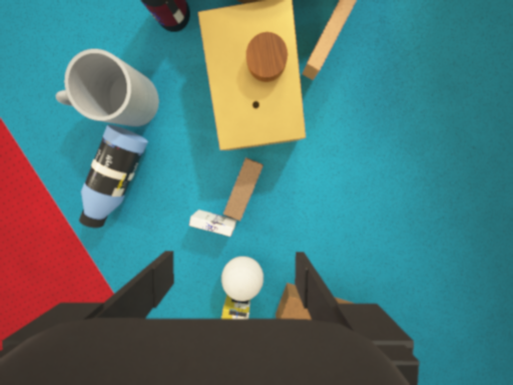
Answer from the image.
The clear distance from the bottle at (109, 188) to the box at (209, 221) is 3.8 inches.
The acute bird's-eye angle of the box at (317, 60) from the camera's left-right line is 62°.
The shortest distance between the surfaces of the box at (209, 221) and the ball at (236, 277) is 1.4 inches.
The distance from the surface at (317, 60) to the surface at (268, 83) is 2.7 inches.
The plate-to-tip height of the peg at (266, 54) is 0.7 inches.
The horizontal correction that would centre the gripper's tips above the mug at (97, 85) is 8.2 inches.
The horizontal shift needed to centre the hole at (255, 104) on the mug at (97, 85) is 6.6 inches.
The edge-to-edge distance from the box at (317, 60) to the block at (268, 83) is 0.6 inches.
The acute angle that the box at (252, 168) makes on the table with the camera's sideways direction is 68°.
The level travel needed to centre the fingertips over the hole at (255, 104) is 4.5 inches.
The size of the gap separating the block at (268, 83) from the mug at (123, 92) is 3.2 inches.
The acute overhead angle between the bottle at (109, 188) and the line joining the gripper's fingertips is 63°.
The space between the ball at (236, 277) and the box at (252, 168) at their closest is 2.0 inches.
